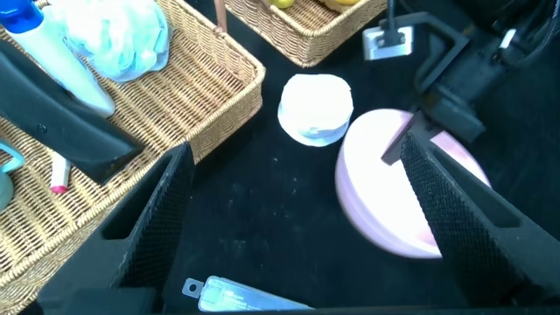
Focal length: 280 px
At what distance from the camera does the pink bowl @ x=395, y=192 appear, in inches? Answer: About 12.3 inches from the camera.
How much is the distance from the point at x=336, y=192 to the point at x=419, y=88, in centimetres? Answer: ~14.7 centimetres
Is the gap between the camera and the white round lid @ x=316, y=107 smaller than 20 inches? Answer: yes
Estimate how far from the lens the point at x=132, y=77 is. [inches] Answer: Around 13.8 inches.
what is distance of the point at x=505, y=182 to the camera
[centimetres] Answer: The depth is 38.4 centimetres.
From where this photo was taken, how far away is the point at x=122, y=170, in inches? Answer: Looks like 13.3 inches.
